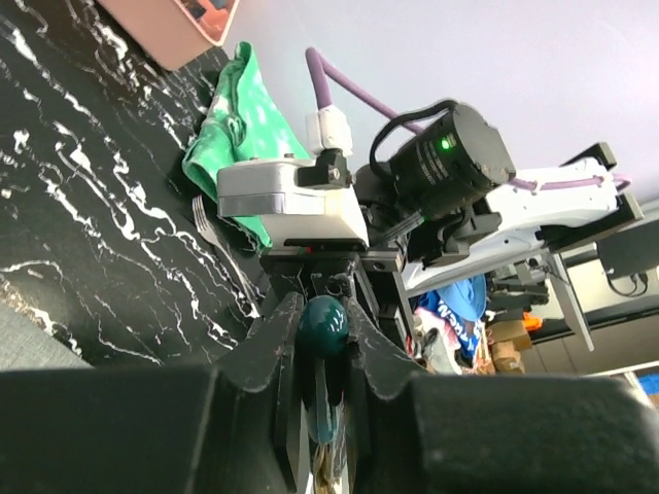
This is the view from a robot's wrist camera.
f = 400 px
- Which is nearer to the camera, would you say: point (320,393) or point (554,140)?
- point (320,393)
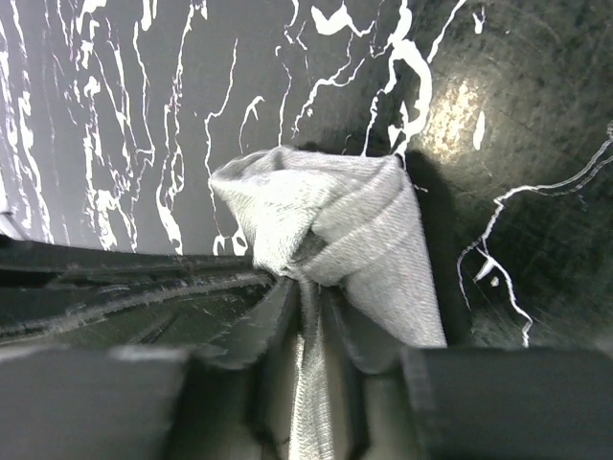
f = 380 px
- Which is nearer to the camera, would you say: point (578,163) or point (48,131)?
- point (578,163)
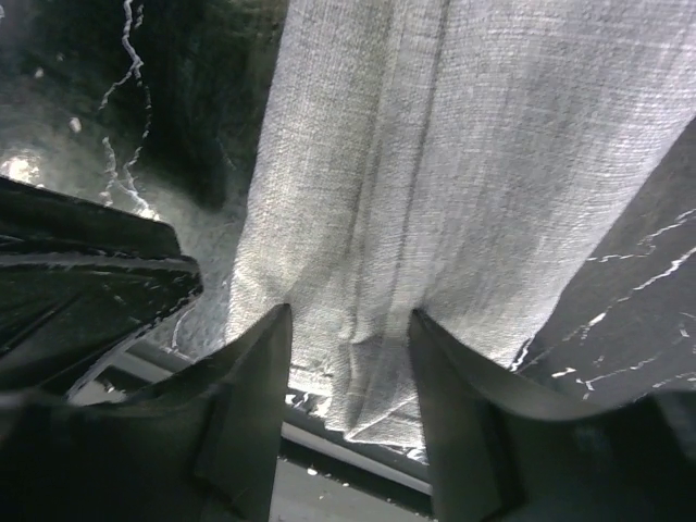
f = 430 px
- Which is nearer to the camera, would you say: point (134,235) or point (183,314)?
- point (134,235)
